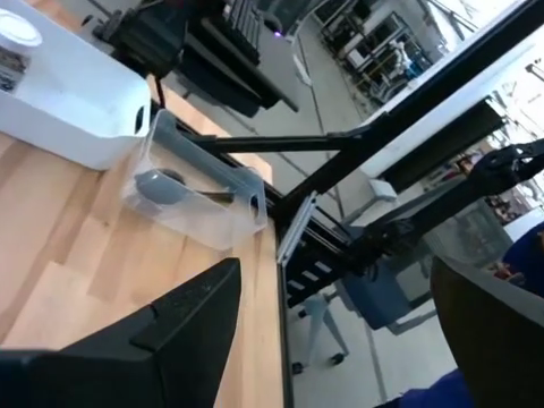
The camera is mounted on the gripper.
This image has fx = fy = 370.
Q: How far off is point x=283, y=223 from point x=107, y=167? Use mm. Return JSON.
A: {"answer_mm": 346}
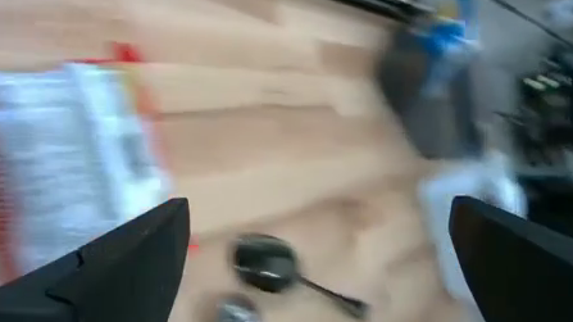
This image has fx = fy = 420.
Q: How far off is point x=199, y=208 from point x=8, y=0? Use mm. Return JSON.
A: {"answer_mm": 184}
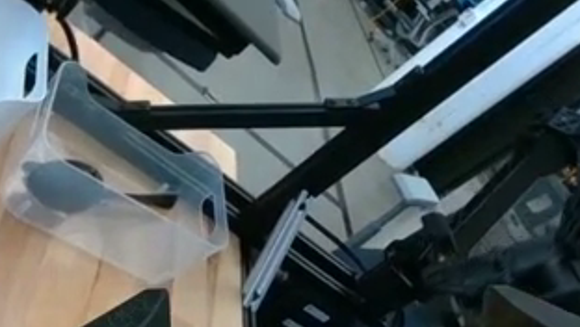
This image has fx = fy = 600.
Q: How far off is point x=408, y=288 from point x=482, y=110? Use mm. Return JSON.
A: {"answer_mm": 3771}
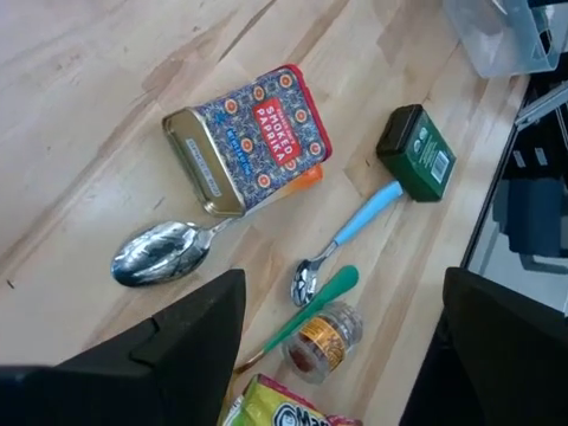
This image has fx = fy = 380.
Q: How far off is point x=552, y=218 from point x=525, y=17? Use mm. Return JSON.
A: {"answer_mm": 1516}
